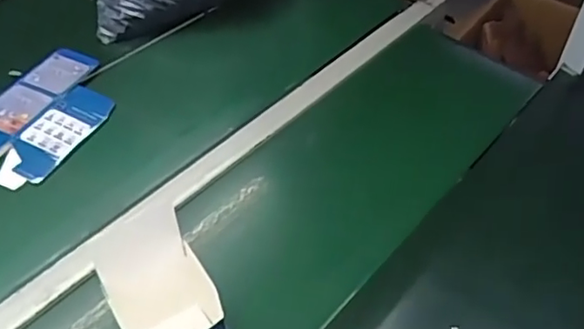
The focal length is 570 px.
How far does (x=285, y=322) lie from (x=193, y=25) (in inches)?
21.96

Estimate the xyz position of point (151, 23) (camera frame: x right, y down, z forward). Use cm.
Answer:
(-22.7, -22.9, 94.2)

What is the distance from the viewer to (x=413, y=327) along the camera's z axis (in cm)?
63.1

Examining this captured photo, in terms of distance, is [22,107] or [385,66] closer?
[22,107]

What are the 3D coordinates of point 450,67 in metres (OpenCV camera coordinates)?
(0.276, -0.169, 0.975)

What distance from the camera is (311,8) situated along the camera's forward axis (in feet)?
3.515

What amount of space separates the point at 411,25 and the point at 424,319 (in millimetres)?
578

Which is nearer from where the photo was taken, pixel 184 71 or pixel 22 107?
pixel 22 107

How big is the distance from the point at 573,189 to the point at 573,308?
0.663 ft

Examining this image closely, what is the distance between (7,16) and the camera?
1.033 meters

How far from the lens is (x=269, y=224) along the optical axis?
0.701 metres

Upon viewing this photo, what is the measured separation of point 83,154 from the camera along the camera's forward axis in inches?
31.65

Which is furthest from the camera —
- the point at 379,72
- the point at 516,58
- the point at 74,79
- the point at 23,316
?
the point at 516,58

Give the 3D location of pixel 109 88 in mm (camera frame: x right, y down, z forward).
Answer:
(-269, -114, 871)

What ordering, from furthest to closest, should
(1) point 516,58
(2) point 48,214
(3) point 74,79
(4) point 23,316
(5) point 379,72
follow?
(1) point 516,58, (5) point 379,72, (3) point 74,79, (2) point 48,214, (4) point 23,316

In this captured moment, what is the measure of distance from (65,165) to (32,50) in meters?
0.398

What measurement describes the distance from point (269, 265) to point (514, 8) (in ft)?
3.553

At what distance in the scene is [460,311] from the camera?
0.635 metres

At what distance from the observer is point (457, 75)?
97.0cm

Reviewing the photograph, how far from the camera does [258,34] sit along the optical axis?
1.048m

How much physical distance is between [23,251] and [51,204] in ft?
0.221

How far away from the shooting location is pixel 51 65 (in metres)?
0.876
